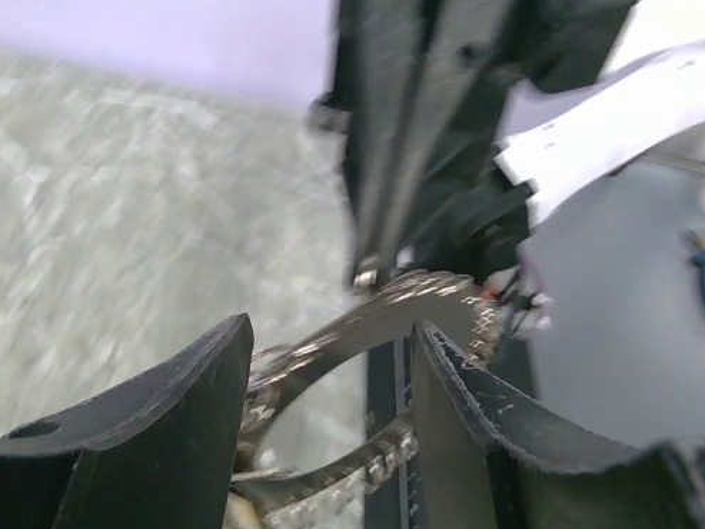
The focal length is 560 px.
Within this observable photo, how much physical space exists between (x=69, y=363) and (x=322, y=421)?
0.197 m

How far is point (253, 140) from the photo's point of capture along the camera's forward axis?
0.633 m

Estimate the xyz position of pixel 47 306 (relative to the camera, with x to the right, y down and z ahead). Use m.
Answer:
(-0.244, 0.034, 0.444)

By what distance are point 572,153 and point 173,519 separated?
41.5 cm

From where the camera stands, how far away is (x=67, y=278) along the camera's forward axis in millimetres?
466

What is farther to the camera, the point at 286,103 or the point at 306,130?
the point at 286,103

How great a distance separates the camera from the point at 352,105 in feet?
0.726

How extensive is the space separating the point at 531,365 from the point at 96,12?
614 mm

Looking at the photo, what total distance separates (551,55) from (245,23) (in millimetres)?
462

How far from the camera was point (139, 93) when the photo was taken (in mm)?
639

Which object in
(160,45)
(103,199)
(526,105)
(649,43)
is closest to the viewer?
(649,43)

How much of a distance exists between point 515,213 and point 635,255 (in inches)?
12.32

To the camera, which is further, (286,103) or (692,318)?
(286,103)

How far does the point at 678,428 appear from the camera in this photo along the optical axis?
0.512 m

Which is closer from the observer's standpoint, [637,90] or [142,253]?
[637,90]

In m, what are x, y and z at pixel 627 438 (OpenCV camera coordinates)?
(0.242, 0.153, 0.491)

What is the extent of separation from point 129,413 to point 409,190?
113 millimetres

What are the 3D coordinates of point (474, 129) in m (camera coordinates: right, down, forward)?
(0.046, -0.051, 0.213)

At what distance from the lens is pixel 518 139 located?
448 millimetres

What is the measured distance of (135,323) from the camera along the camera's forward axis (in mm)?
453

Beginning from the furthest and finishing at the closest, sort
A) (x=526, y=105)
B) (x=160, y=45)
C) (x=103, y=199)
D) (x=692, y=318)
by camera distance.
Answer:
(x=526, y=105) > (x=160, y=45) > (x=692, y=318) > (x=103, y=199)

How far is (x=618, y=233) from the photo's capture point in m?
0.678

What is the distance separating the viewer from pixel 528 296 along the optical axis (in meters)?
0.568
